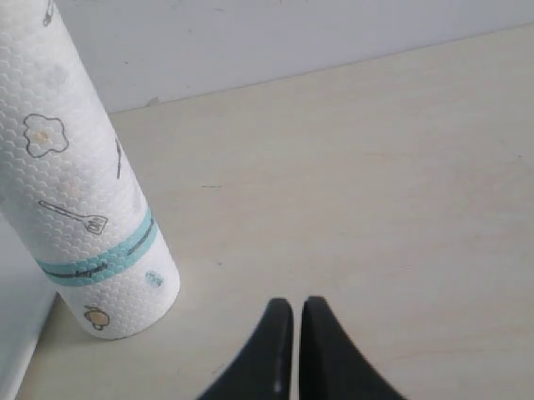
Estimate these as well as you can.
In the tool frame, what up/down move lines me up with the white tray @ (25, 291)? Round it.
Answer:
In gripper coordinates, the vertical correction needed to align with the white tray @ (25, 291) is 5 inches down.
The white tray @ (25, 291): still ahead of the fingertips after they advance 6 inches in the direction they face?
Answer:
Yes.
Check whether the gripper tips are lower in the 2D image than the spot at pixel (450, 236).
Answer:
Yes.
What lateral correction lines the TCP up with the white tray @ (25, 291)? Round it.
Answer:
Compared with the fingertips, the white tray @ (25, 291) sits off to the side by 9 inches to the left.
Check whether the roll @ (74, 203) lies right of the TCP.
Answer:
No.
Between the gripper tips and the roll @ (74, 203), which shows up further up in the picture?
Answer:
The roll @ (74, 203) is further up in the picture.
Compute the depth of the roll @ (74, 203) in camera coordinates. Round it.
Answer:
The distance from the camera to the roll @ (74, 203) comes out to 11 inches.
